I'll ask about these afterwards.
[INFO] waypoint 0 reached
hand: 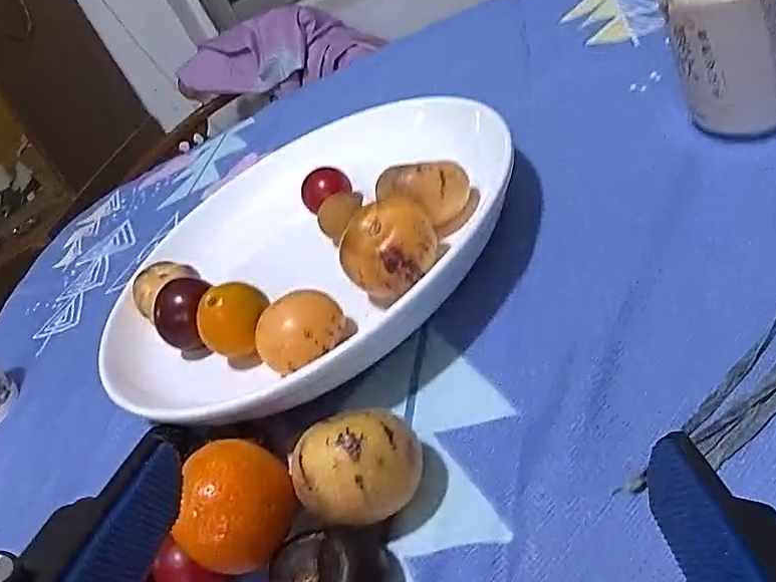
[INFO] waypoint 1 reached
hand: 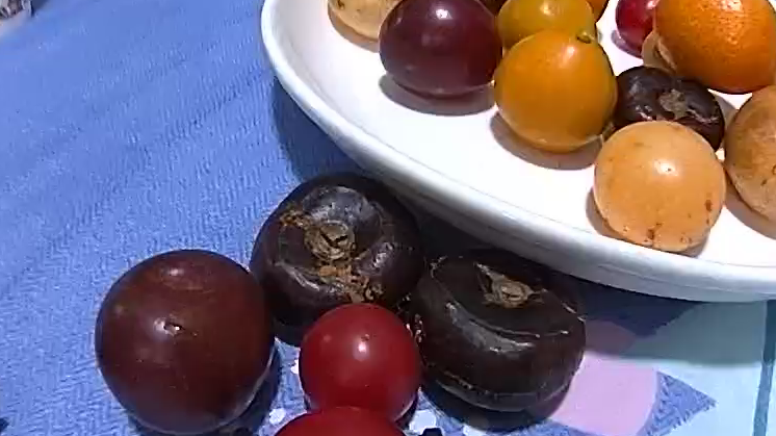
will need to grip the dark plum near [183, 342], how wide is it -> about 37 mm
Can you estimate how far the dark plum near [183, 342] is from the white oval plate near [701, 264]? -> about 108 mm
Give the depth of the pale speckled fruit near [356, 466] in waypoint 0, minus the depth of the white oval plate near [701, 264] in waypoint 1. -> 58 mm
